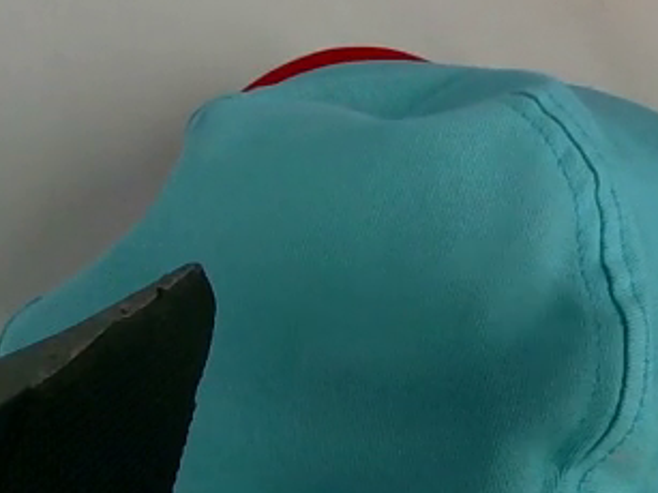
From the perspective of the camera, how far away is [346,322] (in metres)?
0.193

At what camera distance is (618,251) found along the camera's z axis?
17.2cm

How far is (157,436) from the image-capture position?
0.129 meters

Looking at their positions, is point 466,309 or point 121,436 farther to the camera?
point 466,309

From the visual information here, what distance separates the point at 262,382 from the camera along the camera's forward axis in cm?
20.1

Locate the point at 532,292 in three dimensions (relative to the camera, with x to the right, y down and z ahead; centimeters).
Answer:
(4.3, 1.0, 17.3)

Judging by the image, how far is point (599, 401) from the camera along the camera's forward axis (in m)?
0.167

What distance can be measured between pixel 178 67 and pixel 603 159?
0.327 metres

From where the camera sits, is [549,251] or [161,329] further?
[549,251]

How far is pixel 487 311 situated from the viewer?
0.177 meters

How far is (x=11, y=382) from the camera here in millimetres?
99

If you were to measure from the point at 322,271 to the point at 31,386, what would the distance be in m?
0.104

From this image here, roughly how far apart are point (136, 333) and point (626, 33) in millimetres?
572

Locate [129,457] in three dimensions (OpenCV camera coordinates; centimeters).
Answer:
(-2.6, 2.8, 11.9)

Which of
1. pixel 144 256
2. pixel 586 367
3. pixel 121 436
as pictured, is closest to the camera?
pixel 121 436

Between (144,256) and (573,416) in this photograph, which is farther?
(144,256)

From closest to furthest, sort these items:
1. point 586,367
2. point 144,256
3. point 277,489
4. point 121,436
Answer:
point 121,436
point 586,367
point 277,489
point 144,256

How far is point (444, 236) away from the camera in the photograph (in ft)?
0.596

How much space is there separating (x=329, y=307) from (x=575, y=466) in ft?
0.211

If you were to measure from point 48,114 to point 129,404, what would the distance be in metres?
0.343

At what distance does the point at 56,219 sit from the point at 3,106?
0.061m

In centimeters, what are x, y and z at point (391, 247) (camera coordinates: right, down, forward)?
(1.4, 0.0, 18.7)

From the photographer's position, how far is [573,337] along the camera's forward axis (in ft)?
0.559
